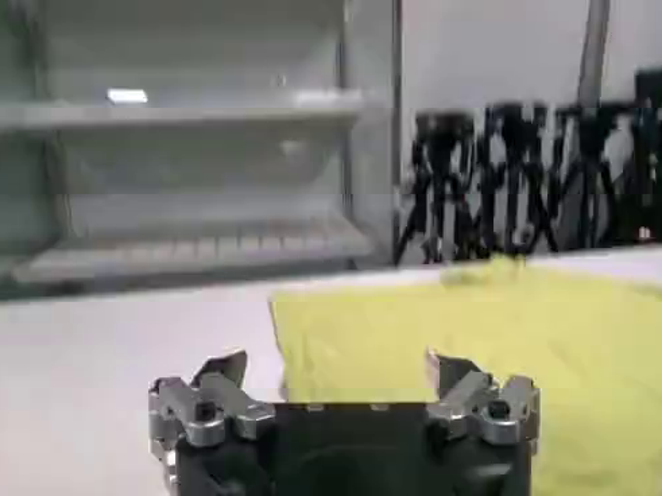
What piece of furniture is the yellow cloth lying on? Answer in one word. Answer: Table
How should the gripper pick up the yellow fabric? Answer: Pinch a raised fold or an edge of the fabric between the jaws and lift it gently.
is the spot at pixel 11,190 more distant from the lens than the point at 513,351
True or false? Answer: true
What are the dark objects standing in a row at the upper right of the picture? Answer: Black tripods or stands
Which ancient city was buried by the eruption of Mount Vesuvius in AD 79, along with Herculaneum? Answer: Pompeii
